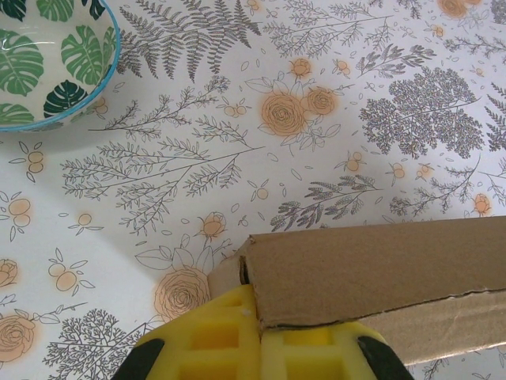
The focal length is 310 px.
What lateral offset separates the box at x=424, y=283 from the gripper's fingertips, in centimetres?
5.0 cm right.

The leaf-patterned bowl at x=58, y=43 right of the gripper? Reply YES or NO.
NO.

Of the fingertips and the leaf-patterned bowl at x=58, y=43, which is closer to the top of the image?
The leaf-patterned bowl at x=58, y=43.

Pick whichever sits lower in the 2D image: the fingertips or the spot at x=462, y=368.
The spot at x=462, y=368.

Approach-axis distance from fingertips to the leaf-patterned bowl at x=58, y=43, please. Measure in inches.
7.4 in.

